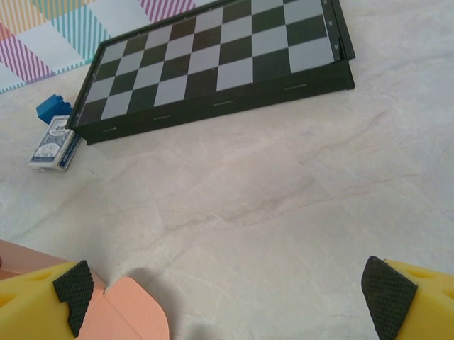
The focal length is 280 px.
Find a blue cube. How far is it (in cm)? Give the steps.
Position in the image: (51, 108)
Edges: (37, 116), (66, 102)
Apparent span = sqrt((66 - 37)^2 + (116 - 102)^2) = 32 px
Actual span: about 4.8 cm
Depth = focal length * actual span / apparent span = 280 * 4.8 / 32 = 42.0 cm
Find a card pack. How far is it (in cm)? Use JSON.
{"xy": [55, 146], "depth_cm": 39.6}
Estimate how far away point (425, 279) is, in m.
0.073
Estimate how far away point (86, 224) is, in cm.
32.8
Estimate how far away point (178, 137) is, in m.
0.344
